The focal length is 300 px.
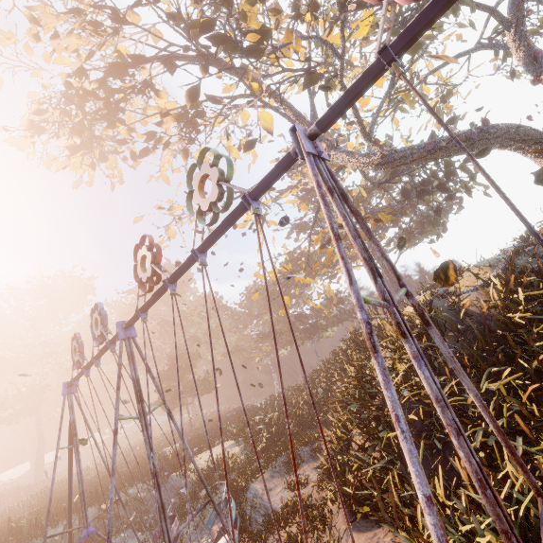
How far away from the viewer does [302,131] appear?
321 cm

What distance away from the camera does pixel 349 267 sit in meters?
2.49

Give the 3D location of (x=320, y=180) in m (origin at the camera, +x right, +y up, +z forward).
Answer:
(0.48, 0.90, 2.95)

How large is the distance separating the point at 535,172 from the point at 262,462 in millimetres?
16016

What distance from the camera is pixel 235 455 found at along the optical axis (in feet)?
54.9

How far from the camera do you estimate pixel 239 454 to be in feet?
53.4

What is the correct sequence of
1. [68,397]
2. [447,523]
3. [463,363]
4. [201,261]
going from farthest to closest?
[68,397] → [463,363] → [447,523] → [201,261]

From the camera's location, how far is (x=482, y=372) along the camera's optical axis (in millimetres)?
7520

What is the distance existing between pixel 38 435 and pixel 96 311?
6284 cm

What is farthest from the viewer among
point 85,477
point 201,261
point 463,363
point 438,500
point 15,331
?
point 15,331

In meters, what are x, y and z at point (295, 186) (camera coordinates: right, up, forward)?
(3.45, 12.20, 43.08)

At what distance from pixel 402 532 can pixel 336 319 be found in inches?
1486

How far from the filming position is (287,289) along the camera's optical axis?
1817 inches

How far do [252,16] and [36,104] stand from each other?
15.3 metres

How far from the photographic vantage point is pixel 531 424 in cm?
618

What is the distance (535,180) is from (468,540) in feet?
20.9

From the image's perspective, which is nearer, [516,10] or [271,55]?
[271,55]

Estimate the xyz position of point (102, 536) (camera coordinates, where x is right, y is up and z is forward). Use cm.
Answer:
(-526, -825, 966)

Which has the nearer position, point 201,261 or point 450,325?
point 201,261

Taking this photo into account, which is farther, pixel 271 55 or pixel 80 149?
pixel 80 149

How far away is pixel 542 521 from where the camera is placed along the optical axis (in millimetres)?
2650

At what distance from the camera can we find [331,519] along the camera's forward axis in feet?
24.8

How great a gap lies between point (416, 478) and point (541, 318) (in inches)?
319
